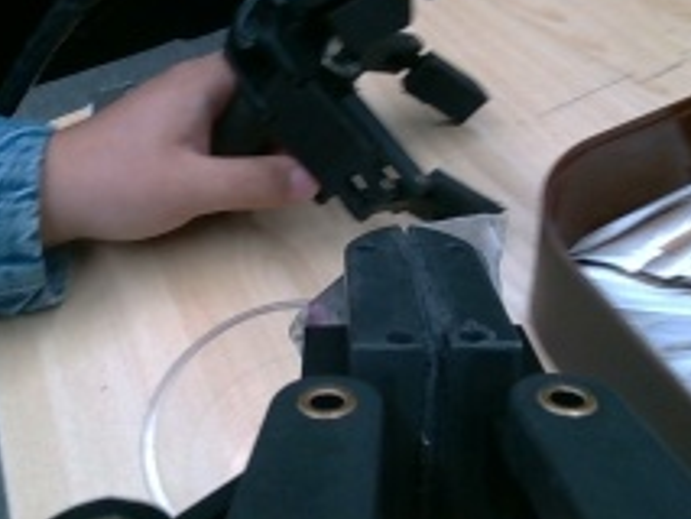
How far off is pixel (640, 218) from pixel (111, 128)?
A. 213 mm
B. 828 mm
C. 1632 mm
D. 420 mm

A. 213 mm

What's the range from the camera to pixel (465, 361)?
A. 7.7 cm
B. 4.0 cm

A. 7.7 cm

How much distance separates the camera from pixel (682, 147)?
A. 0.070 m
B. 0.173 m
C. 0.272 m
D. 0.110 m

C. 0.272 m

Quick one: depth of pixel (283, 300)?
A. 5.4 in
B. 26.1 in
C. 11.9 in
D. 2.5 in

C. 11.9 in

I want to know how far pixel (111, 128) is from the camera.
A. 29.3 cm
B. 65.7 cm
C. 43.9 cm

A. 29.3 cm

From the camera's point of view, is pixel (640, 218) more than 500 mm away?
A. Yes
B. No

B. No

